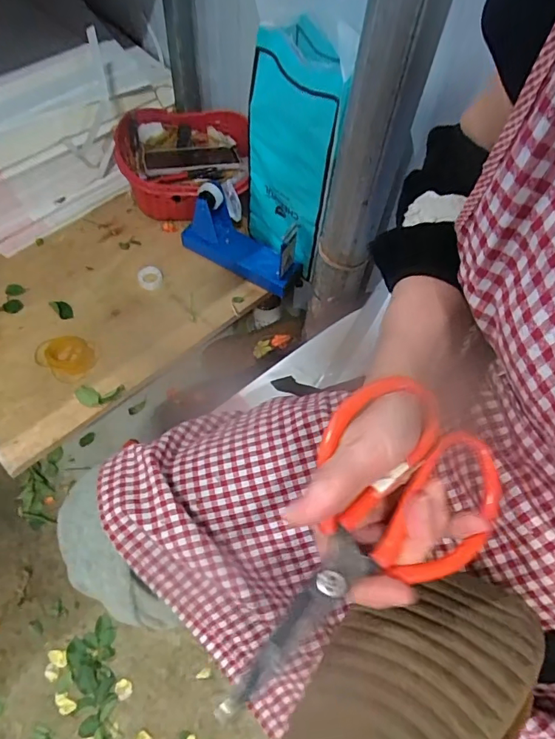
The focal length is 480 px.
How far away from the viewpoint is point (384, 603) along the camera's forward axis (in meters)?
0.231

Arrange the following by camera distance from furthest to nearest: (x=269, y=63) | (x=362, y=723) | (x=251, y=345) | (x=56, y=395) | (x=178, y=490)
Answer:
(x=251, y=345), (x=56, y=395), (x=269, y=63), (x=178, y=490), (x=362, y=723)

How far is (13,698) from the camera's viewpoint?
0.763m

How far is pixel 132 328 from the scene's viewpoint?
0.746 meters

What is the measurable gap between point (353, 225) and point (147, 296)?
13.86 inches

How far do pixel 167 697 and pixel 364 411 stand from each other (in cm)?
75.9

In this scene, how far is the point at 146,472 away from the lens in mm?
429

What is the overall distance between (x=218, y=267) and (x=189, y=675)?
674 mm

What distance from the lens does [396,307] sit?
0.307 metres

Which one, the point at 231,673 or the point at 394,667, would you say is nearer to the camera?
the point at 394,667

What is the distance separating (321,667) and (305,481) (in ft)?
0.586

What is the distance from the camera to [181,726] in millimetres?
759

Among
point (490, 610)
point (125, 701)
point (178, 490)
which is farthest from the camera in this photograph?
point (125, 701)

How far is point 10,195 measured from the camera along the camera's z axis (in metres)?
0.737

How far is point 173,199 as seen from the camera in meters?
0.774

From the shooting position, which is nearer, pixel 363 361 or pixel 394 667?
pixel 394 667

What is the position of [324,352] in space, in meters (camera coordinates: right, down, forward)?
(0.063, -0.022, 0.641)

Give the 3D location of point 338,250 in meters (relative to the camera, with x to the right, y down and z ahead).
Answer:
(0.083, -0.163, 0.652)

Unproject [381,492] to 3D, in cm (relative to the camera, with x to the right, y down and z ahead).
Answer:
(5.4, 6.4, 24.8)

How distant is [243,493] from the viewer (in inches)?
16.61

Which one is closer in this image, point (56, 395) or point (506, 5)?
point (506, 5)

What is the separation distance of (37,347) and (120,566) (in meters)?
0.420

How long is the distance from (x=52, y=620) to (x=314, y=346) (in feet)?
2.123
